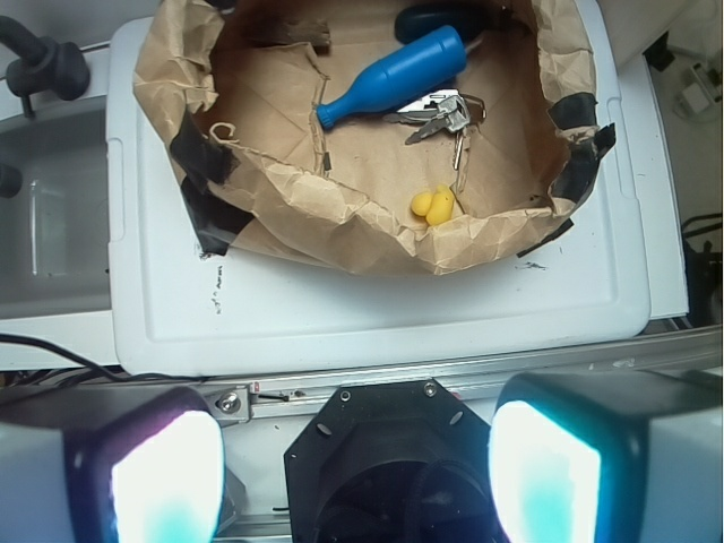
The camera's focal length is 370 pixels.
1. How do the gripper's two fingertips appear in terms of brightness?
Glowing and overexposed
2. Camera distance of the yellow duck @ (432, 206) (centimetres)?
25.9 cm
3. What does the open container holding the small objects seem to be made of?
It seems to be made of crinkled brown paper, with black tape on parts of it.
4. Distance of point (261, 203) from the lens (centimetres)?
17.6 cm
5. Distance between point (91, 175) and the yellow duck @ (432, 206) please
(in centimetres)
26.8 cm
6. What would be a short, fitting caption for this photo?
Robot gripper over a bag of small objects
7. Would you say point (244, 324) or point (372, 240) is farther from the camera?
point (244, 324)
